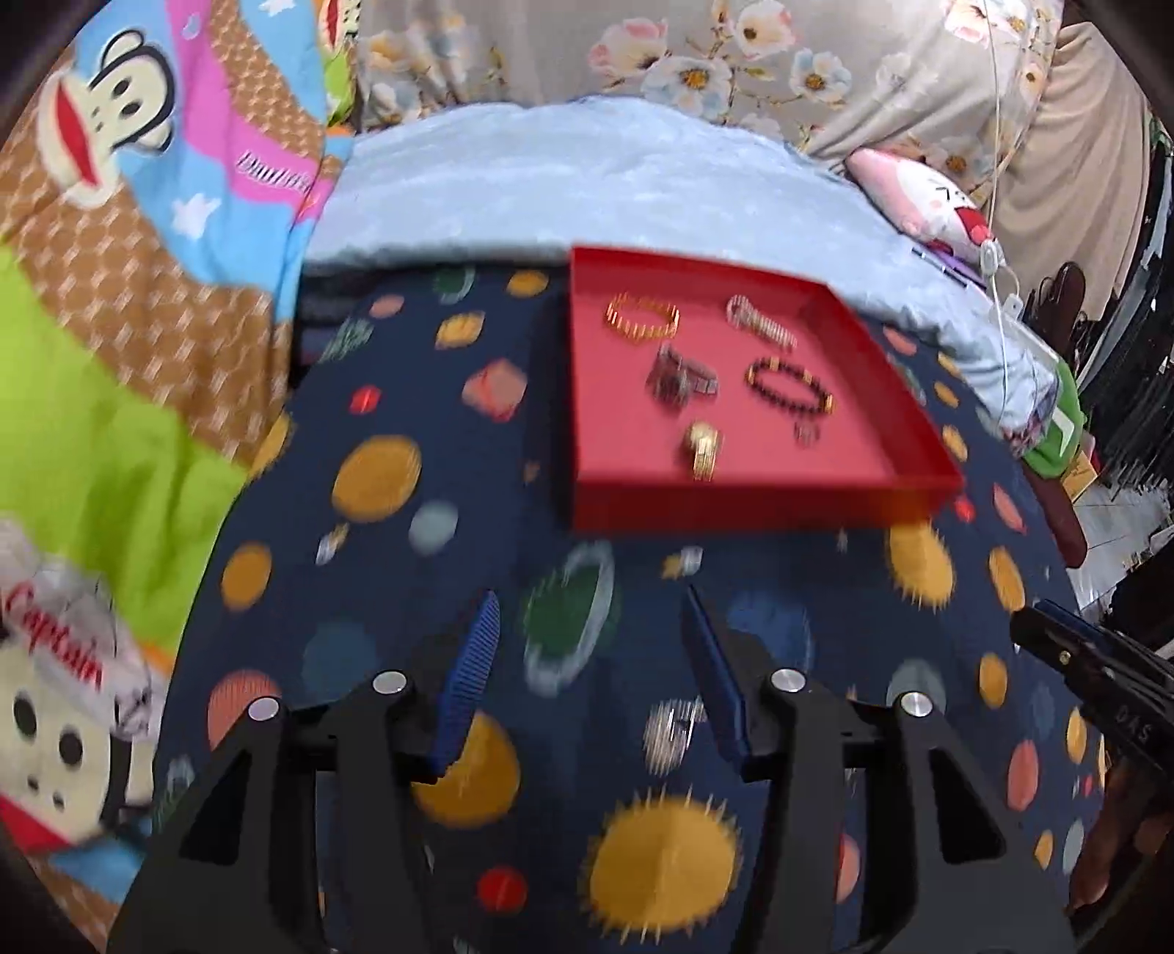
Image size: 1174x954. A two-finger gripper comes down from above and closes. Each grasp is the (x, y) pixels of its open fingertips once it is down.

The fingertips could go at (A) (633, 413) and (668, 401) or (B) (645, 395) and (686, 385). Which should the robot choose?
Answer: B

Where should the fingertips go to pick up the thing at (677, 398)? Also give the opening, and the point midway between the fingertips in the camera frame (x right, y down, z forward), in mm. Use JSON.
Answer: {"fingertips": [[640, 365], [695, 417]], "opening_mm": 57, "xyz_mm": [52, -57, 290]}

